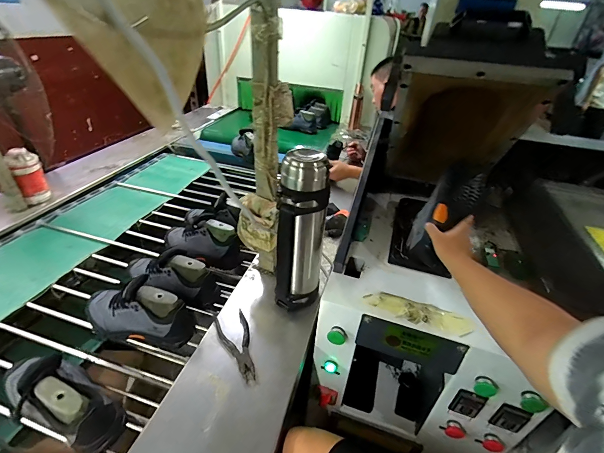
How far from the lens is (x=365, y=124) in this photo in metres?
2.326

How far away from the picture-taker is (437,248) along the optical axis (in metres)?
0.676

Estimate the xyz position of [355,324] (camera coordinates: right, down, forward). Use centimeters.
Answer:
(11.5, 21.2, 67.0)

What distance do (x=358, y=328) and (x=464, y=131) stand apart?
54.6 cm

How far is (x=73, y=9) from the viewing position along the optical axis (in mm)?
216

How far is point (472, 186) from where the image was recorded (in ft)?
2.447

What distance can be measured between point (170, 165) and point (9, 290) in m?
0.977

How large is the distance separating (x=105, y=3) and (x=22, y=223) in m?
1.313

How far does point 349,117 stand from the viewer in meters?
2.405

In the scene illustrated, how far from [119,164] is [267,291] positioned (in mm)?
1137

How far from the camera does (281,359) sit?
0.749 m

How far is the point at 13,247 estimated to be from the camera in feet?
3.461

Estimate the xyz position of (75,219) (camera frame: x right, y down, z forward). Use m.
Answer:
(-0.891, -0.028, 1.219)

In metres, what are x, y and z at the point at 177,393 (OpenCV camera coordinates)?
(-0.249, 0.334, 0.620)

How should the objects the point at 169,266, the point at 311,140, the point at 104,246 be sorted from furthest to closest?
the point at 311,140, the point at 104,246, the point at 169,266

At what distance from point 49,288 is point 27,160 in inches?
21.77

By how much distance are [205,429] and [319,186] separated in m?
0.521

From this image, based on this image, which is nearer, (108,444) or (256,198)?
(108,444)

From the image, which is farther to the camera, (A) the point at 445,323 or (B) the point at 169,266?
(B) the point at 169,266

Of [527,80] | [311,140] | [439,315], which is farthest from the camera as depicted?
[311,140]

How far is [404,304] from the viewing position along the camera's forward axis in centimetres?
66.3

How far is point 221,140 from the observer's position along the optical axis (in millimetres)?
2025
